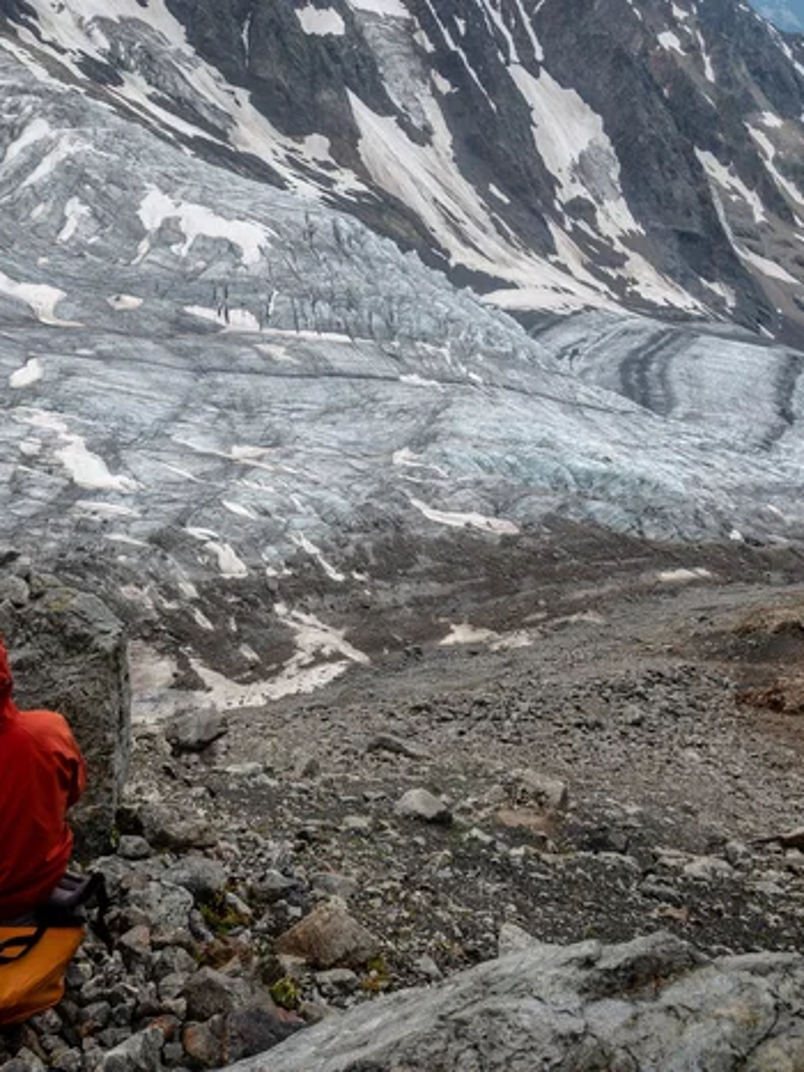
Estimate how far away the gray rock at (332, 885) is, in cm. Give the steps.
Edges: (311, 880), (358, 888)
Physical span ~ 39.8 cm
Apparent span = sqrt((358 - 311)**2 + (888 - 880)**2) = 48 px
Focal length ~ 1040 px
Distance from the camera = focal length * physical span / apparent span = 1040 * 39.8 / 48 = 862.3 cm
